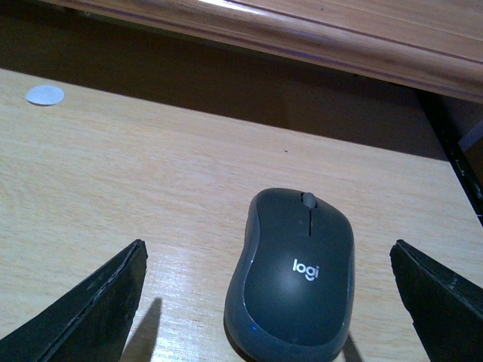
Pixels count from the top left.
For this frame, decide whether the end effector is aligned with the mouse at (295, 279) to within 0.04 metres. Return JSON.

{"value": true}

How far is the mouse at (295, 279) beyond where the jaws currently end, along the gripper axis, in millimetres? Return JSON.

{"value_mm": 11}

